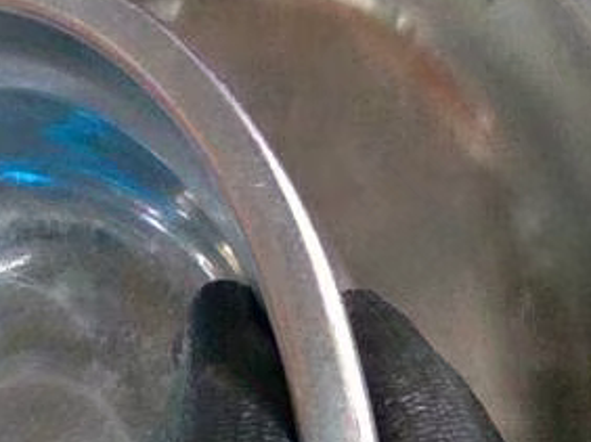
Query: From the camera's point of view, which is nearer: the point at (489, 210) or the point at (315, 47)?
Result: the point at (489, 210)
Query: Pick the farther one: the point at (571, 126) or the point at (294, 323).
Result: the point at (571, 126)
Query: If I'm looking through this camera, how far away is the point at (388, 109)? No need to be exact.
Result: around 14 centimetres
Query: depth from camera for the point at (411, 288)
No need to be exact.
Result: around 13 centimetres
